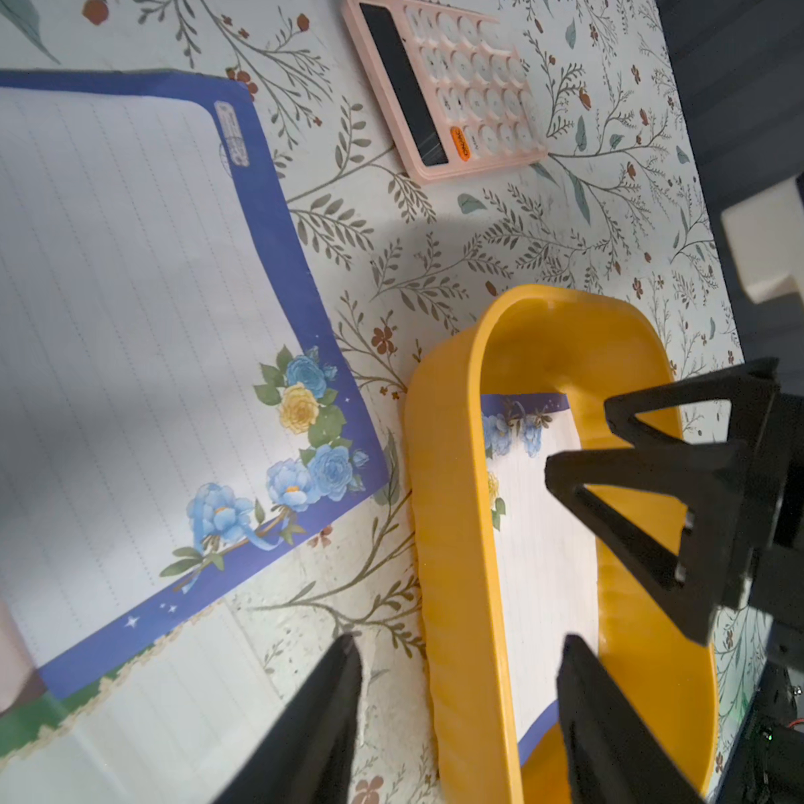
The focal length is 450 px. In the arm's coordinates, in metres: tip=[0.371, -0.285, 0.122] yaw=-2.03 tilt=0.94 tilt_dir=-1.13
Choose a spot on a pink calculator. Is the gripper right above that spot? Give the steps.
Pink calculator: pixel (441, 57)
Going straight down, the gripper lands at: (280, 591)
Error right in the image ~ 0.055 m
Error up in the image ~ 0.249 m
Image right, in the arm's axes = (cos(yaw), sin(yaw)) = (cos(-2.03), sin(-2.03)) = (-0.443, -0.896)
Image up, in the arm's axes = (-sin(yaw), cos(yaw)) = (0.896, -0.443)
Move = error right * image right + error up * image up = 0.055 * (-0.443, -0.896) + 0.249 * (0.896, -0.443) = (0.199, -0.160) m
Target = tip + move = (0.371, -0.285) + (0.199, -0.160) = (0.570, -0.445) m
Distance to move = sqrt(0.199**2 + (-0.160)**2) = 0.255 m
Lined up (within 0.02 m)? 0.255 >= 0.02, so no
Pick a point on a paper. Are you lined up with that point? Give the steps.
Paper: pixel (128, 380)
Going straight down, the gripper lands at: (280, 591)
Error right in the image ~ -0.056 m
Error up in the image ~ 0.067 m
Image right, in the arm's axes = (cos(yaw), sin(yaw)) = (cos(-2.03), sin(-2.03)) = (-0.443, -0.896)
Image up, in the arm's axes = (-sin(yaw), cos(yaw)) = (0.896, -0.443)
Move = error right * image right + error up * image up = -0.056 * (-0.443, -0.896) + 0.067 * (0.896, -0.443) = (0.085, 0.020) m
Target = tip + move = (0.371, -0.285) + (0.085, 0.020) = (0.456, -0.265) m
Distance to move = sqrt(0.085**2 + 0.020**2) = 0.087 m
Lined up (within 0.02 m)? 0.087 >= 0.02, so no
